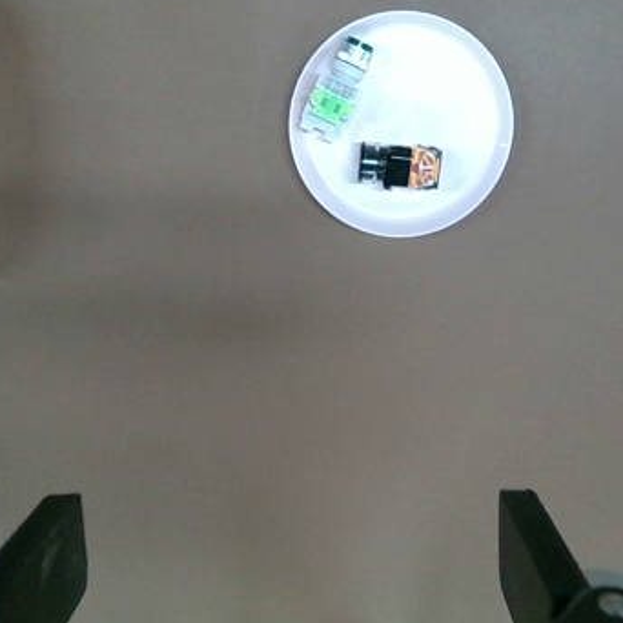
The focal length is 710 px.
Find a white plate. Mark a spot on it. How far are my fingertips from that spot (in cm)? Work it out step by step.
Where the fingertips would meet: pixel (290, 505), depth ≈ 16.4 cm
White plate: pixel (436, 91), depth ≈ 58.7 cm
Ahead = object depth - fingertip depth = 58.7 - 16.4 = 42.3 cm
Right of the fingertips ≈ 9.3 cm
Down from the fingertips ≈ -19.0 cm
Total distance = √(ahead² + right² + down²) = √(42.3² + 9.3² + (-19.0)²) = 47.3 cm
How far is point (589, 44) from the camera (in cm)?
57.7
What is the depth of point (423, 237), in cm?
61.4
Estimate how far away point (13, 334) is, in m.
0.64
